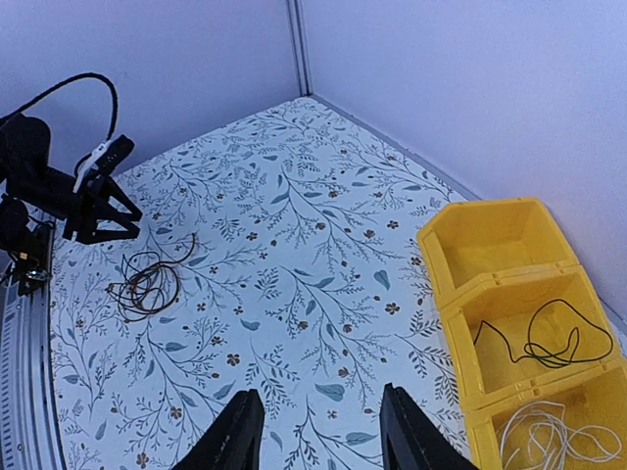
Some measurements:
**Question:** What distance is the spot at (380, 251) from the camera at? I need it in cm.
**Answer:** That's 45.6 centimetres.

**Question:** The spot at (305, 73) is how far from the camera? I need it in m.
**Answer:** I'd say 0.849 metres.

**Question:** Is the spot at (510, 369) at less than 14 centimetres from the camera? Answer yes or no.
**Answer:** no

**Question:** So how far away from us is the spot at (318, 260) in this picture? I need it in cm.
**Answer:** 45.8 centimetres.

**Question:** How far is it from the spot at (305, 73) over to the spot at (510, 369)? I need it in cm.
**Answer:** About 83.7 centimetres.

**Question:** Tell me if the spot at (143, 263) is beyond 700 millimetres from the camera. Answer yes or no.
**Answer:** no

